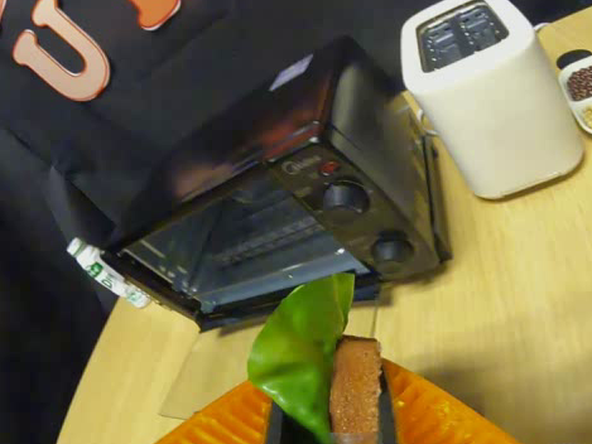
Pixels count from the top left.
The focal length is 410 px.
Q: Tell which is farther away: the orange ridged plastic plate at pixel (446, 426) or the green lettuce leaf at pixel (298, 361).
A: The green lettuce leaf.
Q: the depth at the point at (200, 298) (millimeters)?
A: 498 mm.
Q: Give me the depth of the point at (158, 289). Report lengths in millimeters.
A: 469 mm.
Q: Could you figure out which of the point at (225, 361) and the point at (27, 324) is farther away?
A: The point at (27, 324).
Q: how far away is the orange ridged plastic plate at pixel (446, 426) from the green lettuce leaf at pixel (298, 361)
Report lengths in millimeters.
A: 49 mm.
Q: Is the gap between the camera and the point at (437, 33) smaller than 600 mm?
A: Yes.
